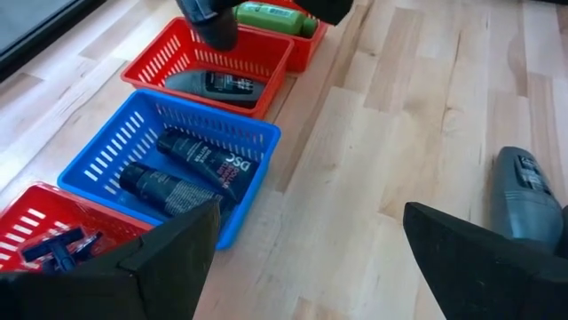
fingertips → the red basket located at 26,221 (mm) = 245
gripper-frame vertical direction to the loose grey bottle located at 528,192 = down
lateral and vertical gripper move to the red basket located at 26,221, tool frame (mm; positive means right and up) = (-216, -65)
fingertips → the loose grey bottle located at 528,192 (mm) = 221
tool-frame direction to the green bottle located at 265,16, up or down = up
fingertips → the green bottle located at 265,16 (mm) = 319
